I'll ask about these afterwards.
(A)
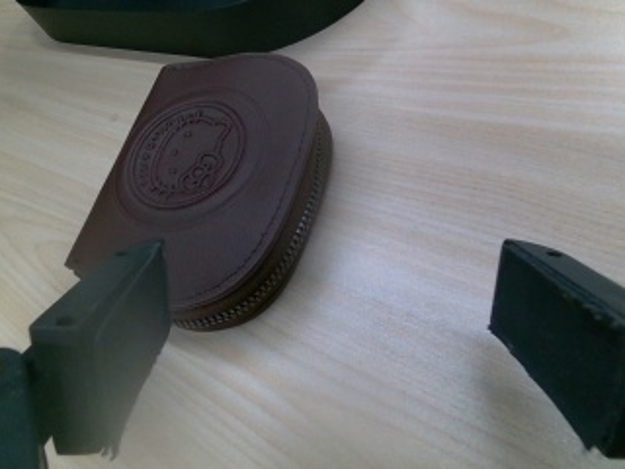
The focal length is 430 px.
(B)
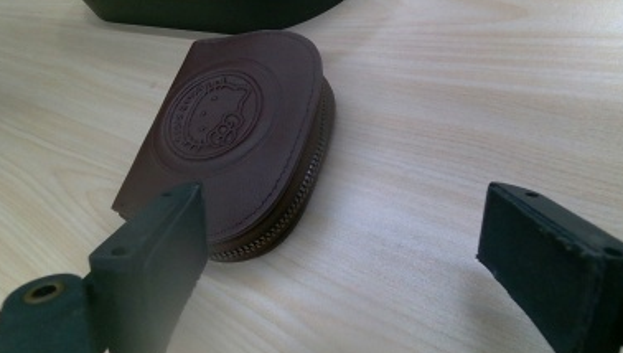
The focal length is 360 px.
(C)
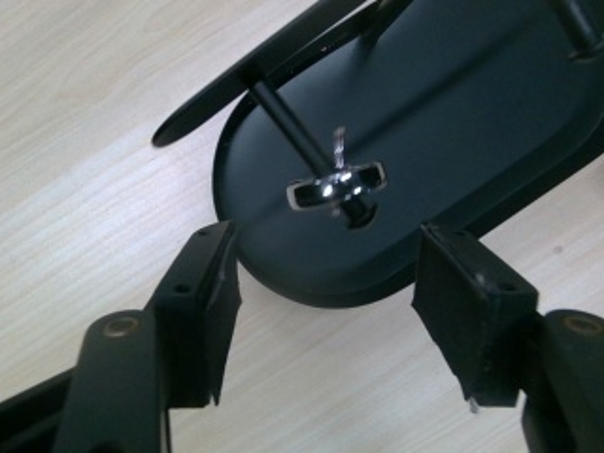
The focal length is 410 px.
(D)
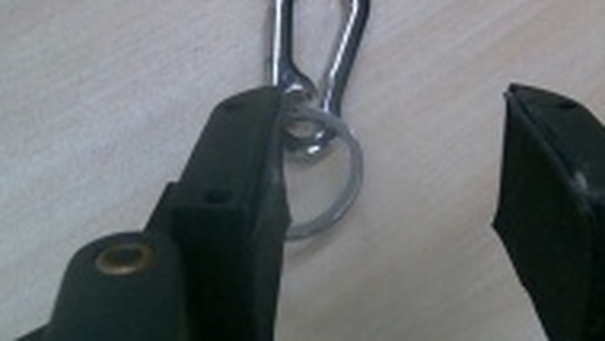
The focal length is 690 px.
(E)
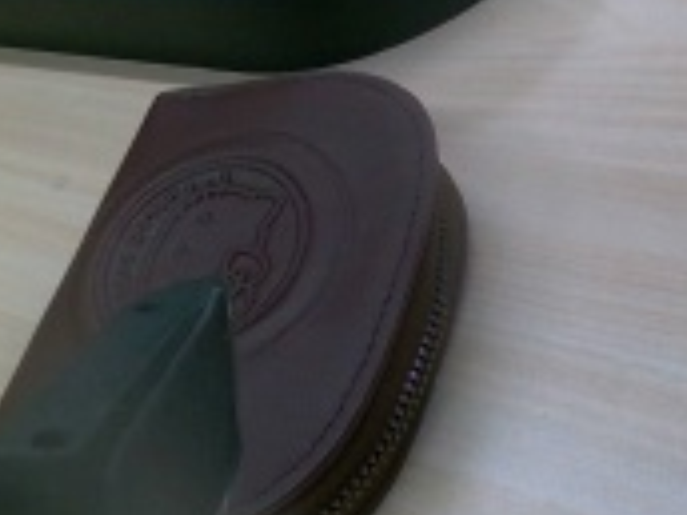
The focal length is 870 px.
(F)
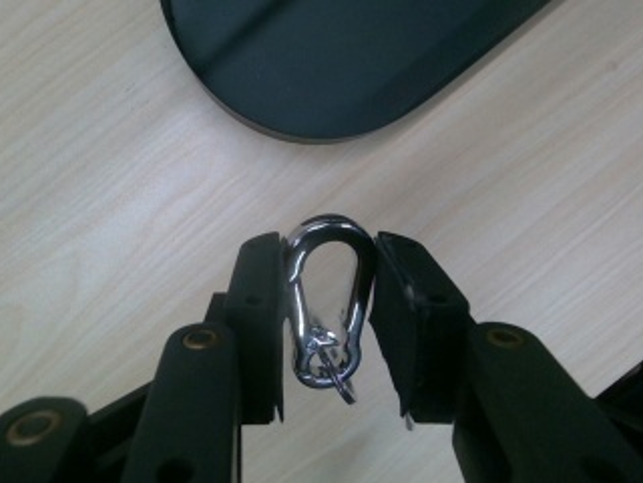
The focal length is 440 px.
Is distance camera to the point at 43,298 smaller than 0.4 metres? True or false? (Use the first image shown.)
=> true
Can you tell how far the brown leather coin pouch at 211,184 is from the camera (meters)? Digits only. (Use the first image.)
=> 0.148
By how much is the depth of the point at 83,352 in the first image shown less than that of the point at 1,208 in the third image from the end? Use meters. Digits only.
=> 0.085
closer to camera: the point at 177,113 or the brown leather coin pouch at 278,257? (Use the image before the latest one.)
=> brown leather coin pouch at 278,257
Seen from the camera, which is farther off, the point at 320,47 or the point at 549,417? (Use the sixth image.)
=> point at 320,47
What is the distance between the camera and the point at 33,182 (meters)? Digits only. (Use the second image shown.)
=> 0.228
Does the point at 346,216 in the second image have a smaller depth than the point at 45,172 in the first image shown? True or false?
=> true
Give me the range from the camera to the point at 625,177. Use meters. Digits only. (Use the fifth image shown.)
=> 0.192
